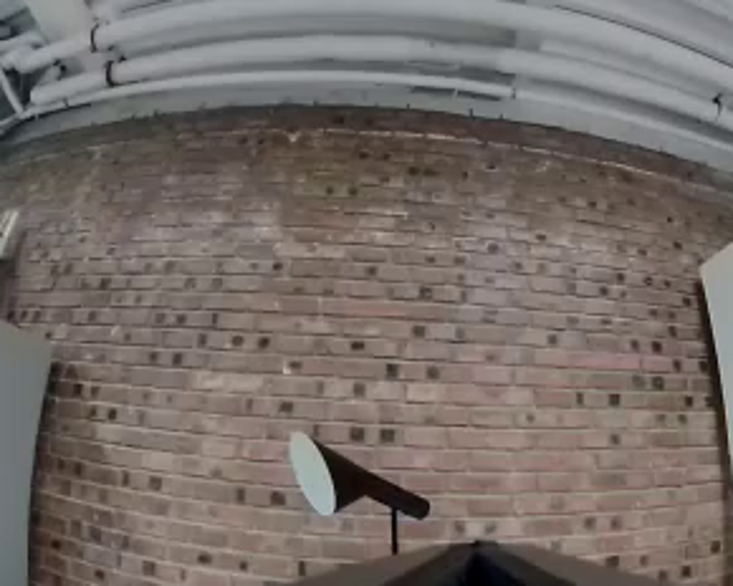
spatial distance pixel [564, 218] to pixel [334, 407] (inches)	38.0
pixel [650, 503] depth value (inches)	29.7
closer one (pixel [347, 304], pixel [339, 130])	pixel [347, 304]
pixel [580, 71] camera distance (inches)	44.5
